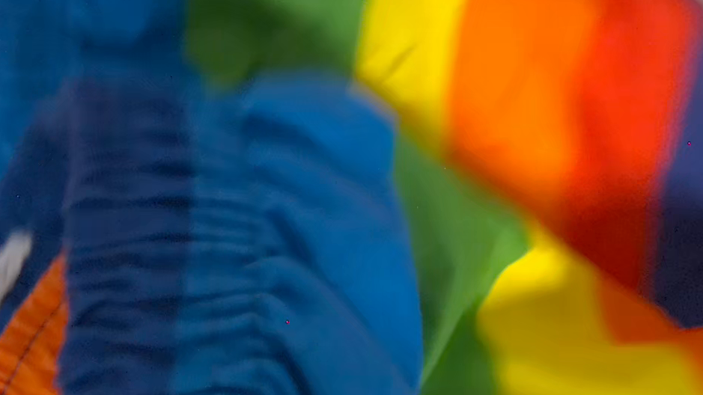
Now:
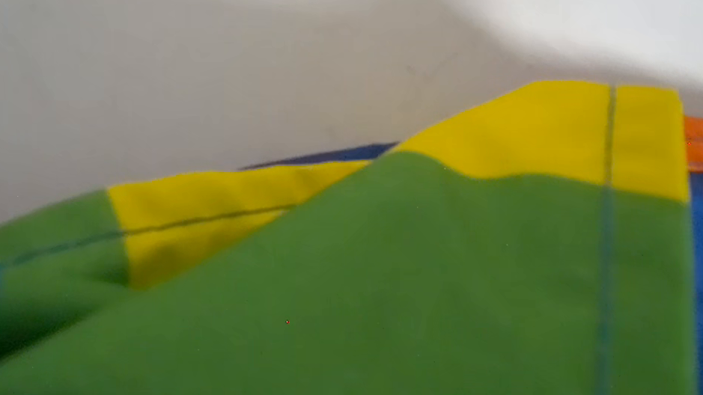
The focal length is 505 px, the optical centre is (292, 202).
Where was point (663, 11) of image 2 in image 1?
out of view
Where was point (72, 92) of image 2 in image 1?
out of view
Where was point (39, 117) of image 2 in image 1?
out of view
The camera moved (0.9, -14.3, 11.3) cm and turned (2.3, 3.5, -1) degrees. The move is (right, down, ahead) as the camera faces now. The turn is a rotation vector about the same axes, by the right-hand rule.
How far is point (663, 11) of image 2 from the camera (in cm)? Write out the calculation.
In image 1: out of view, so can't triangulate
Depth by eye ≈ 17.2 cm
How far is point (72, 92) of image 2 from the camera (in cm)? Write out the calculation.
In image 1: out of view, so can't triangulate
Depth by eye ≈ 8.8 cm
